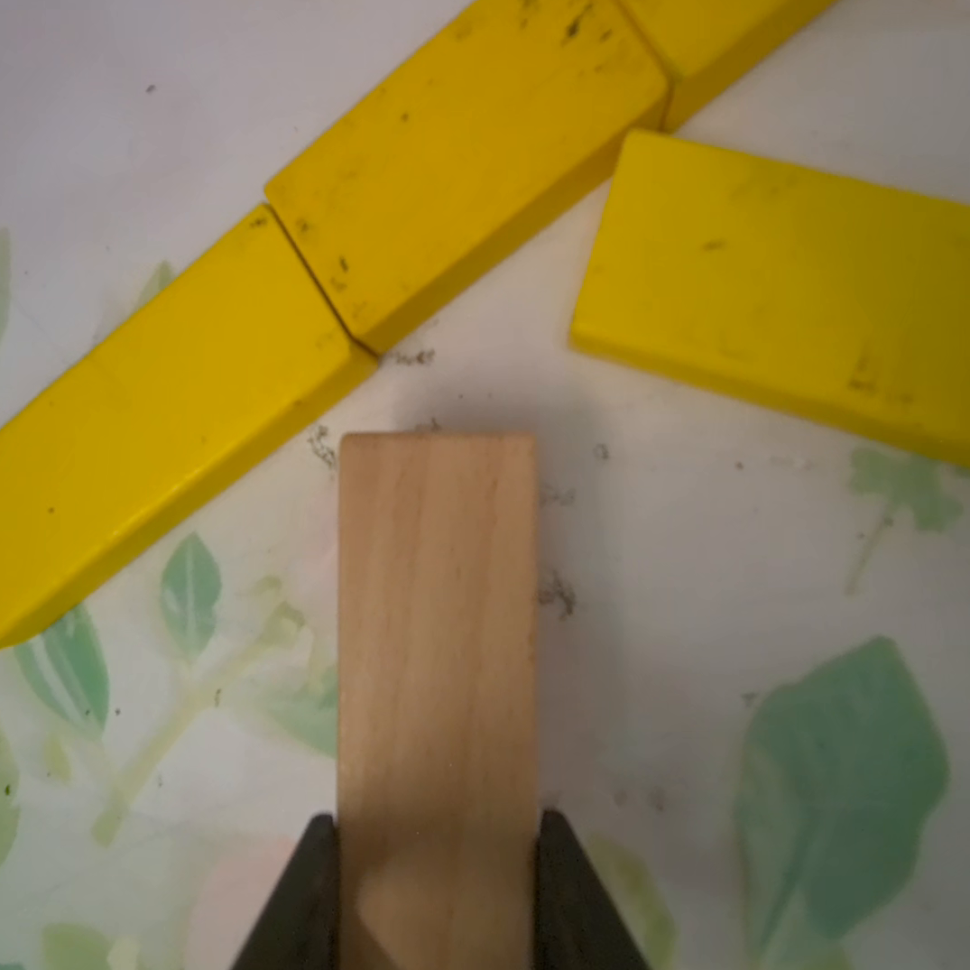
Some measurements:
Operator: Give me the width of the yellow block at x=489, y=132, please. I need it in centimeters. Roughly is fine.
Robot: 3 centimeters
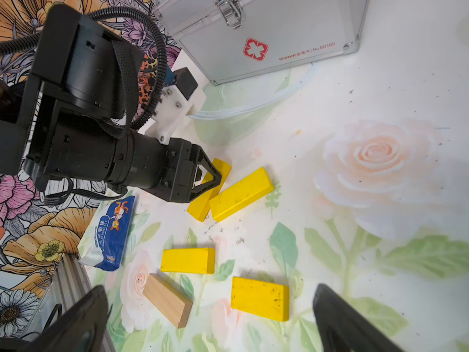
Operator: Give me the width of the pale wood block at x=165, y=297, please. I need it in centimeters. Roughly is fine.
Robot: 4 centimeters
